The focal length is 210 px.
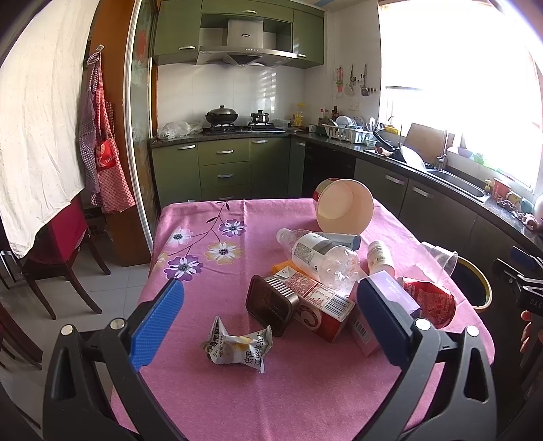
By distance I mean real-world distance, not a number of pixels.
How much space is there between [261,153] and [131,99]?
123.4 cm

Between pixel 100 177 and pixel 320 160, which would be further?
pixel 320 160

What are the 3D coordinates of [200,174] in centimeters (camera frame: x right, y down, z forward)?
(-61.0, -42.5, 173.8)

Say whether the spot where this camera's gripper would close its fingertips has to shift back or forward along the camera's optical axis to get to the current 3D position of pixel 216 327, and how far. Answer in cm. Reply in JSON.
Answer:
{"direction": "forward", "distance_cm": 9.4}

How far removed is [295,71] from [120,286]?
9.145 ft

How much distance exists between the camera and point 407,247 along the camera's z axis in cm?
42.0

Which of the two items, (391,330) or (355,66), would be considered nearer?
(391,330)

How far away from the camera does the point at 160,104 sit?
1.699m

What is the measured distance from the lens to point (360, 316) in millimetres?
221

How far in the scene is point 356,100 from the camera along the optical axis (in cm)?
163.3

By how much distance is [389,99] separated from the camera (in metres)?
1.374

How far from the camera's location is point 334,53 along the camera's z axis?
1.613 m

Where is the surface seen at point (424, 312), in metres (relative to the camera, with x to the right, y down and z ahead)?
(0.221, 0.128, 0.217)

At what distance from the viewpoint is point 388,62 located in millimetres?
1198

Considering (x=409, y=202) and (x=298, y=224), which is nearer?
(x=298, y=224)

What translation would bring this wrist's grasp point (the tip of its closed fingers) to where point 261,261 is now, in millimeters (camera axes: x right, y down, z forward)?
(-14, 36, 251)

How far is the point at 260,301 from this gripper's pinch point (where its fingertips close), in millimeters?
139

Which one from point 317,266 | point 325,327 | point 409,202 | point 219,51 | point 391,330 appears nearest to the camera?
point 391,330

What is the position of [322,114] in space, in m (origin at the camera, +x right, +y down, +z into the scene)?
(0.571, -1.163, 1.995)

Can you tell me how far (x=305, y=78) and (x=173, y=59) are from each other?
1551 mm

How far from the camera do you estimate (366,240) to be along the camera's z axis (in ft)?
1.461

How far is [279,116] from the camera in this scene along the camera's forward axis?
2237mm

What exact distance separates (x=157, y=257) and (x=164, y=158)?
4.789ft

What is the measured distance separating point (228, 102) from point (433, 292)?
2338mm

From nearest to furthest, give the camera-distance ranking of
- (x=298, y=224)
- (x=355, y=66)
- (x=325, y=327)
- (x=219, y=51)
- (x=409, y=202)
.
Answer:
(x=325, y=327) < (x=298, y=224) < (x=409, y=202) < (x=219, y=51) < (x=355, y=66)

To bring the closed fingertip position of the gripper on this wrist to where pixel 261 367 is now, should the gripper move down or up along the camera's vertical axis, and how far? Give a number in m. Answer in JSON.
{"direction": "down", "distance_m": 0.129}

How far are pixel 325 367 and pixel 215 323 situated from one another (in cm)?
14.5
